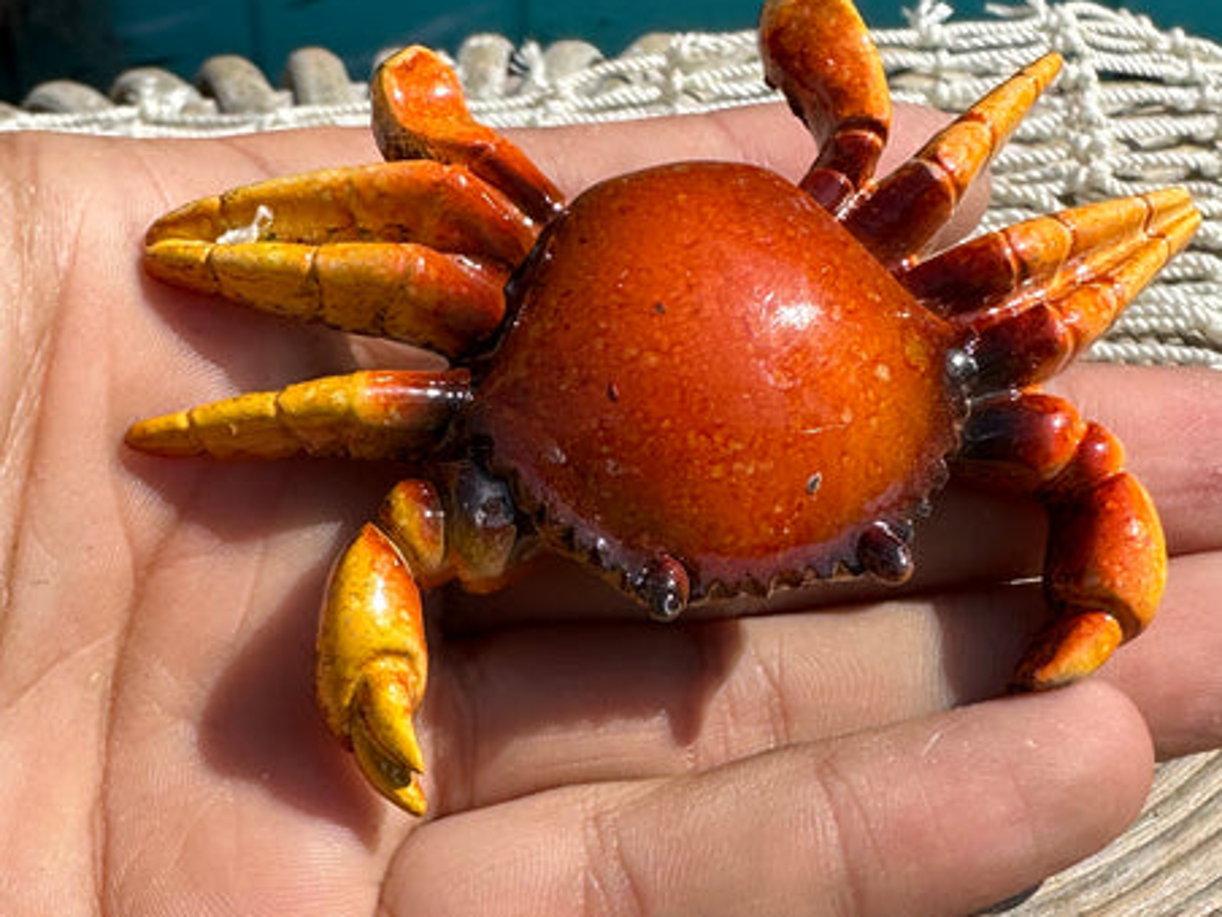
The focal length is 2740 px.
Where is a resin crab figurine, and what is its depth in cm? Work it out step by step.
Position in the image: (674, 366)
Edge pixels: (131, 436), (1115, 315)
Span in pixels = sqrt((1115 - 131)**2 + (436 - 315)**2) = 991 px
Actual span ~ 7.0 cm
Depth = focal length * actual span / span in pixels = 2740 * 7.0 / 991 = 19.4 cm
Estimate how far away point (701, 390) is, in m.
0.188
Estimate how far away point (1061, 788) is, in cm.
18.8
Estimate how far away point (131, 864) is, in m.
0.189
